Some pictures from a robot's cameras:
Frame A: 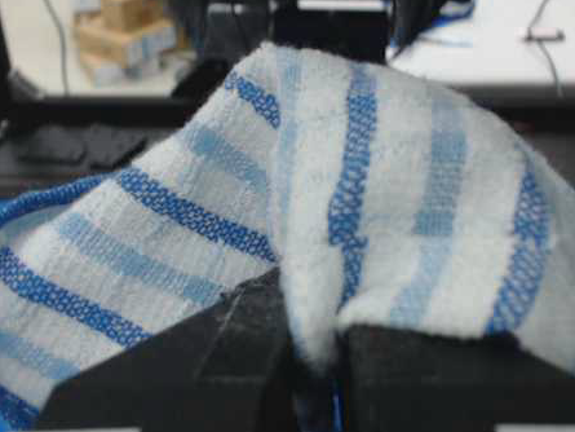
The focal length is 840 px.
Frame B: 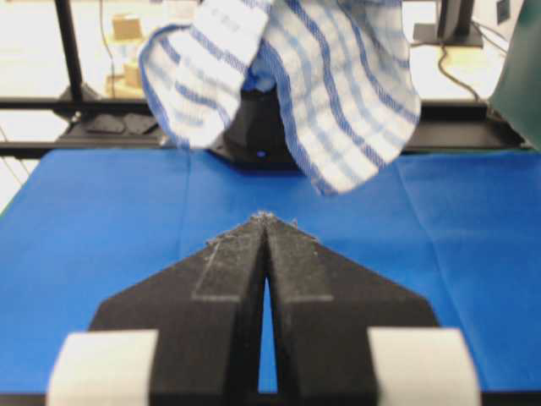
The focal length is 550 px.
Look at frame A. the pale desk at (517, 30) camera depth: 42.3 in
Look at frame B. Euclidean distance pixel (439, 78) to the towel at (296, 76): 39.1 in
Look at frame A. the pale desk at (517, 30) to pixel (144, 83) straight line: 80.7 in
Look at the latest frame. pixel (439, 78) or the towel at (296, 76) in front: The towel at (296, 76)
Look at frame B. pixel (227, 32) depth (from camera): 10.4 in
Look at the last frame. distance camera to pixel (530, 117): 32.1 in
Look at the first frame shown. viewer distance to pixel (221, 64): 32.8 in
